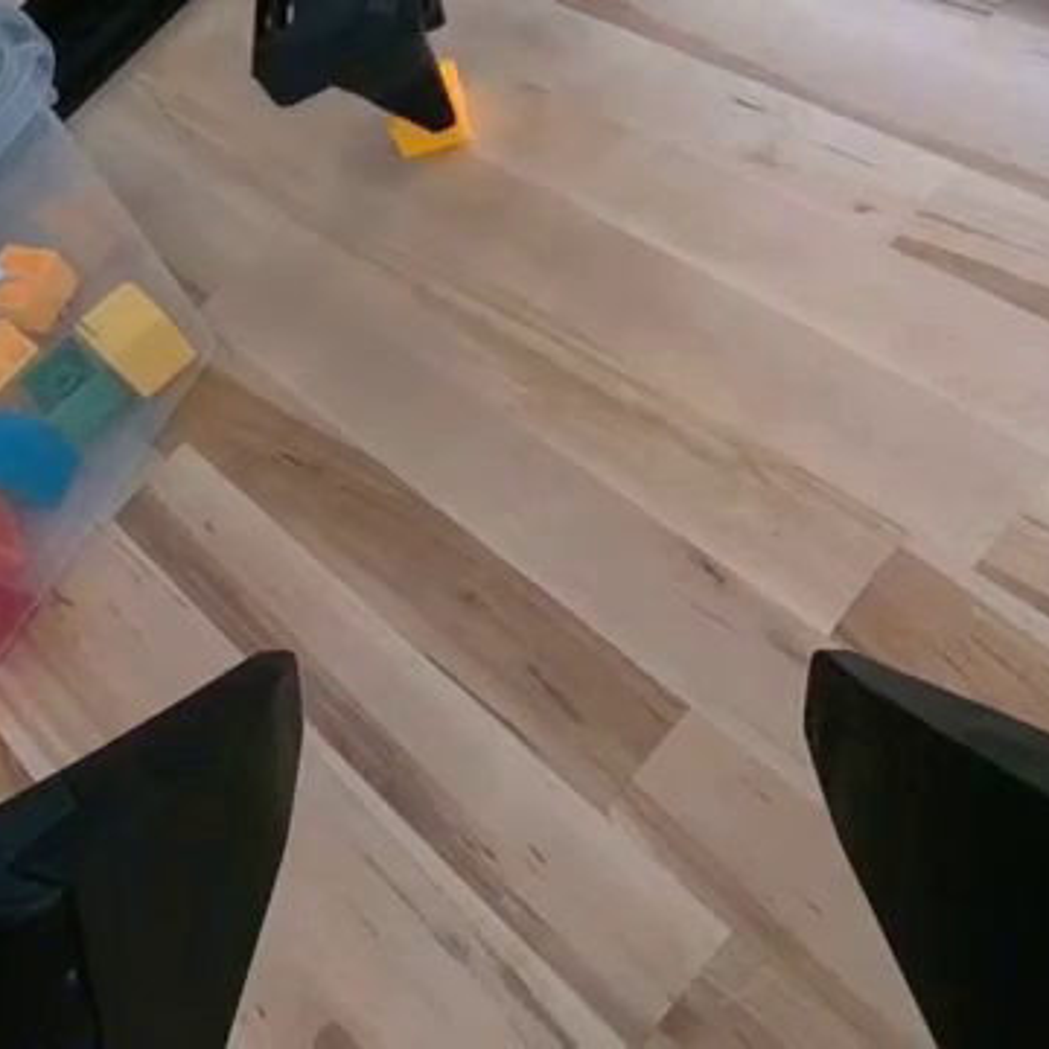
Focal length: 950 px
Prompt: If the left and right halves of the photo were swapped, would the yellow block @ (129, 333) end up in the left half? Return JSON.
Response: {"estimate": "no"}

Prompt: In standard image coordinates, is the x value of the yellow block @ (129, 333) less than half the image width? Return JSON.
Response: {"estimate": "yes"}

